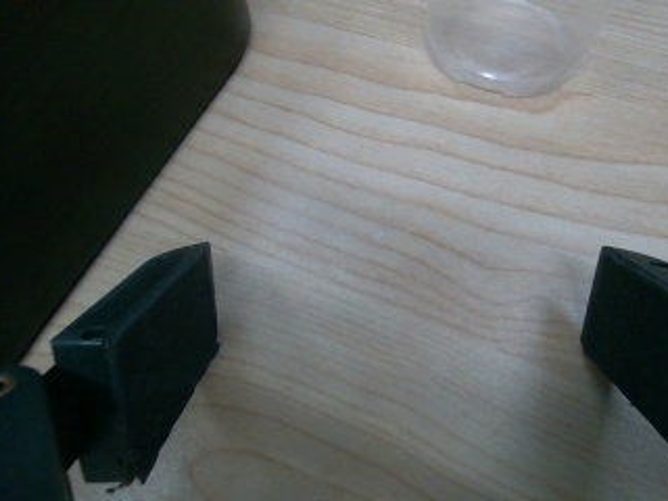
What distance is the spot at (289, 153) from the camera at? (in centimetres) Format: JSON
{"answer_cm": 12.6}
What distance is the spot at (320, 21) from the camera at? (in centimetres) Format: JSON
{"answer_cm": 15.1}
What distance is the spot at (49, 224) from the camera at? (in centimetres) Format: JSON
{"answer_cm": 9.5}
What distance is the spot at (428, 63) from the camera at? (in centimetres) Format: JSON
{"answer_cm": 14.0}
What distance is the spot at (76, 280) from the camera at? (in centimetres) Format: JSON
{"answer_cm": 10.9}
